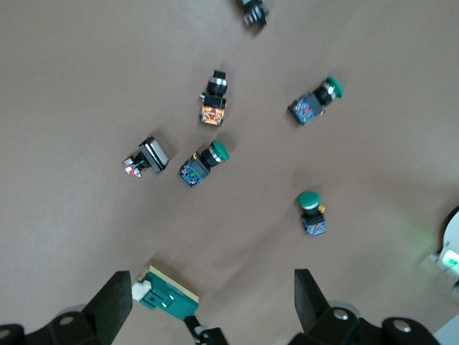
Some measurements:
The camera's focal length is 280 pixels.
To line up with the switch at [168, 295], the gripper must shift left.
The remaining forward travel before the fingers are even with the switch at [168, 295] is 31.1 cm.
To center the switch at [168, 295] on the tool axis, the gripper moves 9.8 cm left and 19.4 cm down.
